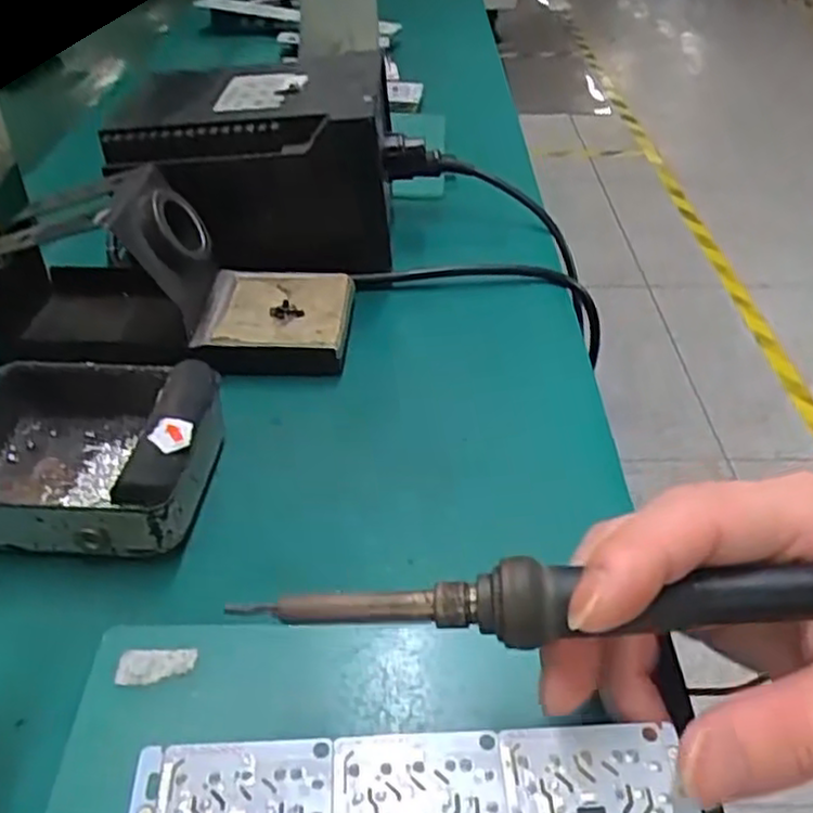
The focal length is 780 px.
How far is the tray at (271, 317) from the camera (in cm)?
38.0
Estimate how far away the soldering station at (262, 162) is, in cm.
42.9
